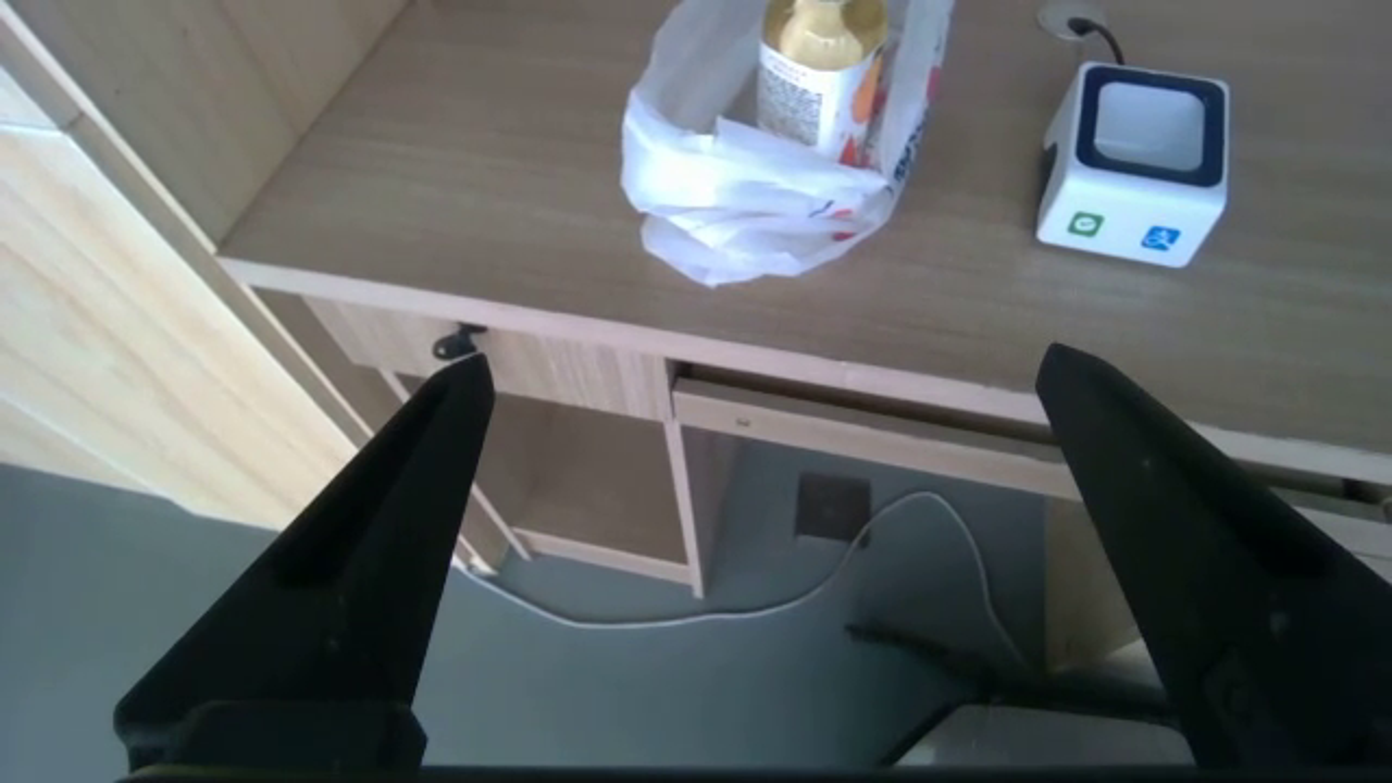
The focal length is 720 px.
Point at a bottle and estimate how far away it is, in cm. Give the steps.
Location: (823, 33)
Endpoints: (760, 65), (878, 84)
Apparent size = sqrt((878 - 760)^2 + (84 - 65)^2) = 120 px
Physical size: about 7.0 cm
Distance from the camera = focal length * physical size / apparent size = 720 * 7.0 / 120 = 42.0 cm
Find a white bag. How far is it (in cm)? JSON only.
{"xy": [762, 209], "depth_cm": 43.0}
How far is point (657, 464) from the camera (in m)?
1.078
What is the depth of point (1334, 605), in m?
0.075
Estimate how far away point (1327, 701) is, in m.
0.073
